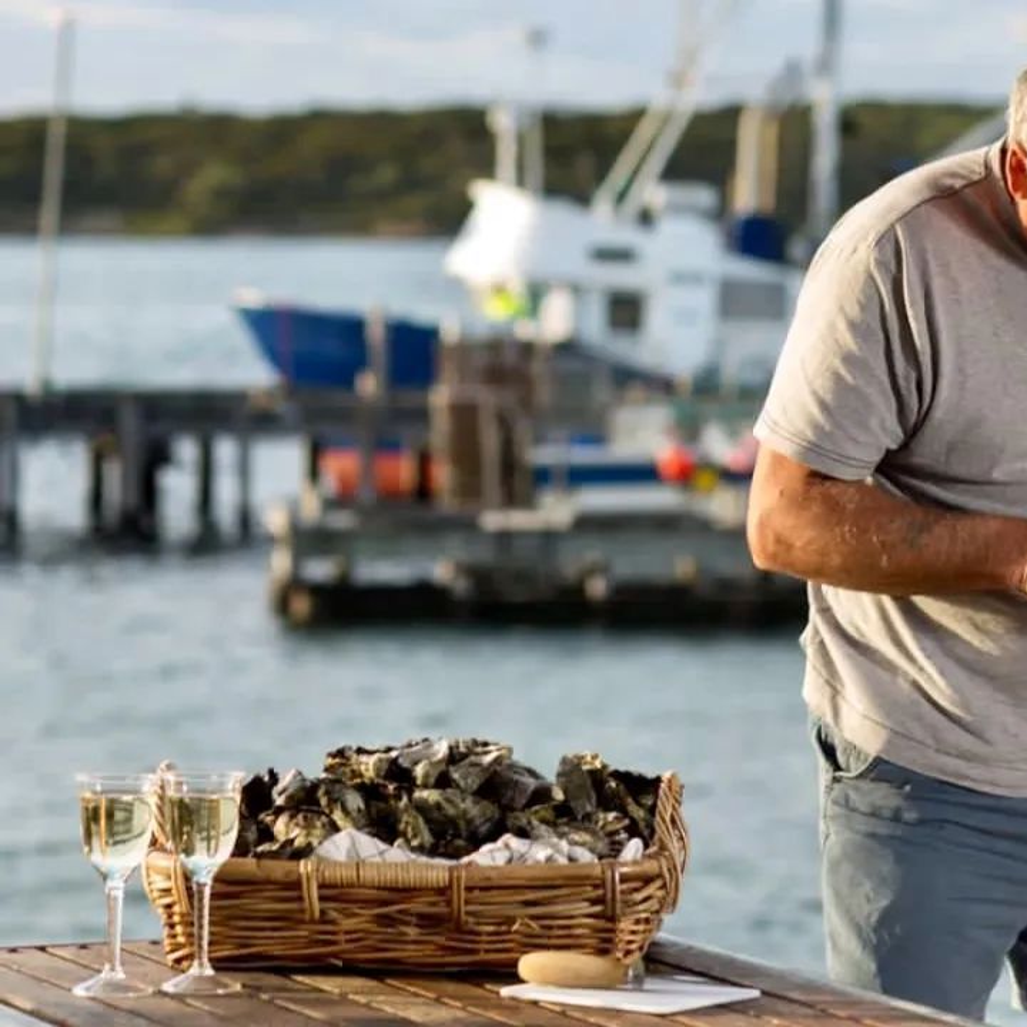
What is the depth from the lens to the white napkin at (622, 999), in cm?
323.4
